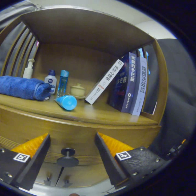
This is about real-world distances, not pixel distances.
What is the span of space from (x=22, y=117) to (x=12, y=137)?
0.207ft

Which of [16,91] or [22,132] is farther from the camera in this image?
[16,91]

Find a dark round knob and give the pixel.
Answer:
(67, 157)

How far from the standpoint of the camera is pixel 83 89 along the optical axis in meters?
0.381

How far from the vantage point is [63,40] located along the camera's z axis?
36.4cm

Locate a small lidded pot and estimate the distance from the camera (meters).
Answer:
(77, 90), 0.369 meters

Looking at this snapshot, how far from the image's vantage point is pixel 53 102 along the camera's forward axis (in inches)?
8.05

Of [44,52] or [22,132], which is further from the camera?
[44,52]

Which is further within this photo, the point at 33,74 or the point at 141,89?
the point at 33,74

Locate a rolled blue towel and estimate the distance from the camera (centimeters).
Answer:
(21, 87), 15.5 centimeters

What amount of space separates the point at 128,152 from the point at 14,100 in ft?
0.753

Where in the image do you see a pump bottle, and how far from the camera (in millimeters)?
(28,70), 294 millimeters

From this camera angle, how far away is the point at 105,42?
0.377 meters

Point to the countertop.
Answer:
(97, 113)

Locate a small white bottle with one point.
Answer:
[51, 80]

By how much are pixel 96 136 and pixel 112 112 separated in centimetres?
13.0

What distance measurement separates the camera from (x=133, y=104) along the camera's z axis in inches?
11.65

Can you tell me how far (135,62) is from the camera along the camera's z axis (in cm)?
30.1

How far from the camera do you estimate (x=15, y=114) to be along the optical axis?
9.5cm

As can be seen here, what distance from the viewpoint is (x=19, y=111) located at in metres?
0.104

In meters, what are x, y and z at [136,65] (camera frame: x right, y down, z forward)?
(0.157, -0.140, 0.302)

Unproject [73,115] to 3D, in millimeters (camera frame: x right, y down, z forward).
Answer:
(-42, 35, 150)

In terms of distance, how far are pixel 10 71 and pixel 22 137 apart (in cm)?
27.9
